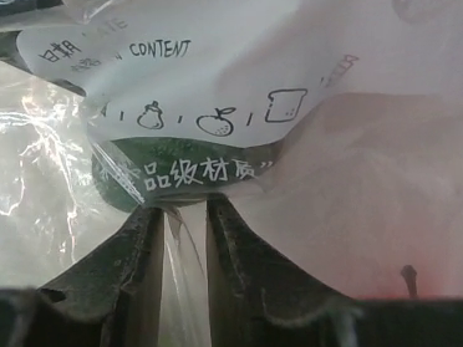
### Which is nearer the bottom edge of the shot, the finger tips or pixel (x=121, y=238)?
pixel (x=121, y=238)

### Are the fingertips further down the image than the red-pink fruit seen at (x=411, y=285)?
no

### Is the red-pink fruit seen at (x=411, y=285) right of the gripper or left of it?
right

